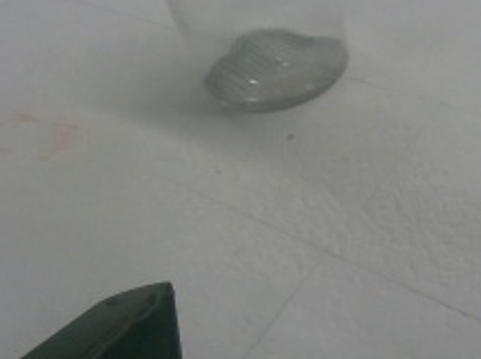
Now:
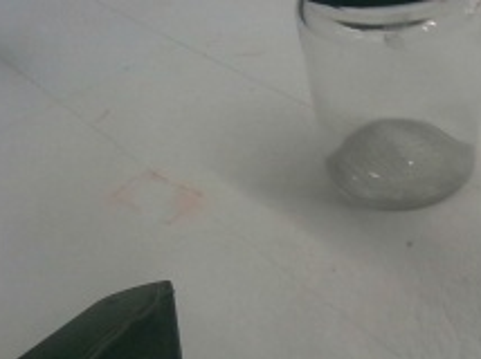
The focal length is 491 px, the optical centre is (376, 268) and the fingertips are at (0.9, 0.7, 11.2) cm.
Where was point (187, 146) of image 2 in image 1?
[56, 85]
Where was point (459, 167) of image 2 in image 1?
[332, 62]
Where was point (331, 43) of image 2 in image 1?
out of view
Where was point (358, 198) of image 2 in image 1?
[237, 104]
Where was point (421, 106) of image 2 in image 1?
[288, 14]
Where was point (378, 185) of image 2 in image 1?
[256, 89]
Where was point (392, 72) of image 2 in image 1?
out of view
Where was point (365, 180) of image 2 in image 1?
[242, 87]
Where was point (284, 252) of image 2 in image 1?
[168, 164]
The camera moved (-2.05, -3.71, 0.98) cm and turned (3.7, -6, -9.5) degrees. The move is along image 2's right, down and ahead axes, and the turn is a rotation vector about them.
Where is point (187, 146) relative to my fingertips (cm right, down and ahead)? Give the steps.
Same point in image 1: (56, 85)
Lens distortion: small
Corrected for the turn = (56, 85) rotated by (-3.7, 6, 9.5) degrees = (160, 87)
Parallax in y = 87 − 146 = -59 px
Pixels from centre = 87 − 268 = -181 px
Depth = (focal length × move down − pixels from centre × move ahead) ÷ parallax = (491 × (-3.71) − (-181) × 0.98) ÷ (-59) = (-1821.61 − (-177.38)) ÷ (-59) = -1644.23 ÷ (-59) = 27.9 cm
Right of the camera = (x − centre x) × depth ÷ focal length = (187 − 376) × 27.9 ÷ 491 = -10.7 cm
Down from the camera = (y − centre y) × depth ÷ focal length = (146 − 268) × 27.9 ÷ 491 = -6.9 cm
Offset = (right, down, depth) − fingertips = (-10.7, -6.9, 27.9) − (0.9, 0.7, 11.2) = (-11.6, -7.6, 16.7) cm
If I closed now, would that point be between the fingertips? no
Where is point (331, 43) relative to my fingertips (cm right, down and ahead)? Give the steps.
Same point in image 1: out of view, so can't triangulate
Depth by eye ≈ 17.9 cm
Right of the camera = (x − centre x) × depth ÷ focal length = (331 − 376) × 17.9 ÷ 491 = -1.6 cm
Down from the camera = (y − centre y) × depth ÷ focal length = (43 − 268) × 17.9 ÷ 491 = -8.2 cm
Offset = (right, down, depth) − fingertips = (-1.6, -8.2, 17.9) − (0.9, 0.7, 11.2) = (-2.5, -8.9, 6.7) cm
If I closed now, would that point be between the fingertips? no
